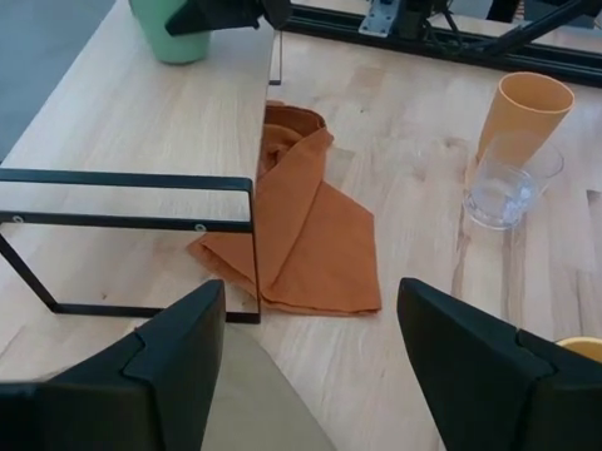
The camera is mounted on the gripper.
(1) Depth-wise, which is further back, point 251,395 or point 585,295?
Solution: point 585,295
(2) Point 36,173 or point 89,64: which one is nearer the camera?
Solution: point 36,173
(3) Could you estimate how far point 364,373 is from the camera (mm)?
Solution: approx. 360mm
(4) which one is more distant point 15,87 or point 179,90
Solution: point 15,87
(5) How far is point 364,373 to point 251,395 (mm)?
Solution: approx. 101mm
